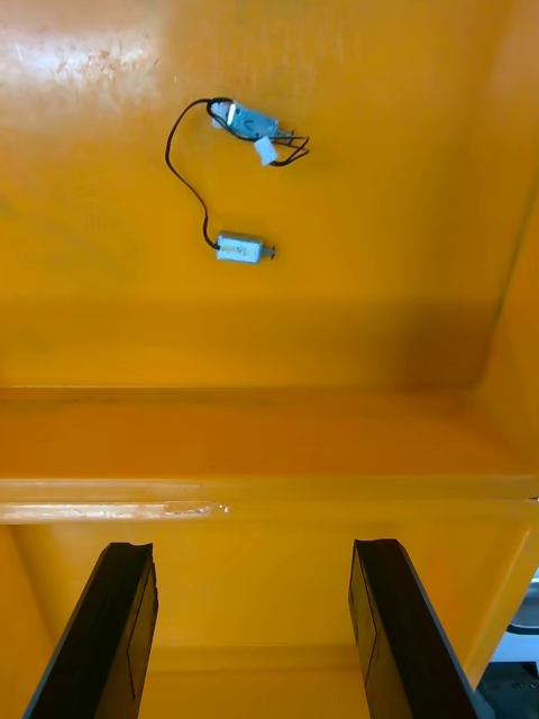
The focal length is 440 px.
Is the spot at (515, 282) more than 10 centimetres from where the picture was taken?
Yes
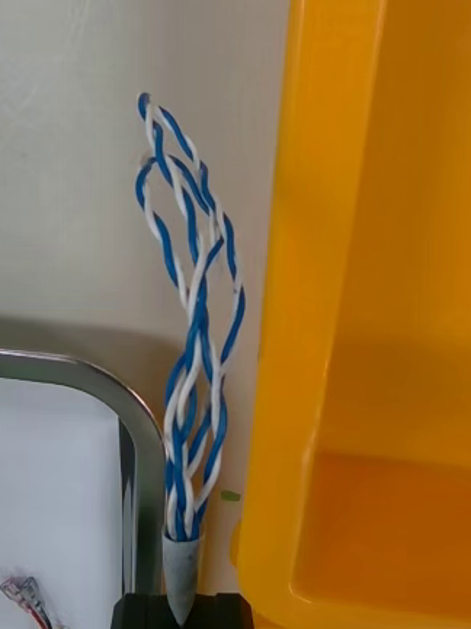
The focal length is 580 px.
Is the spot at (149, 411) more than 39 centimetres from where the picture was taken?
No
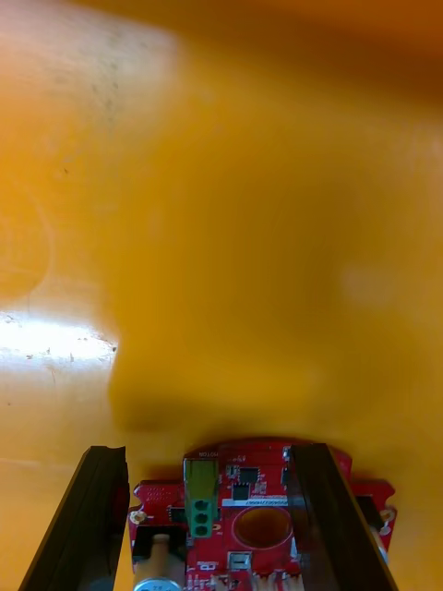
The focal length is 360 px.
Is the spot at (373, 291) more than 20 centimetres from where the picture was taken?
No
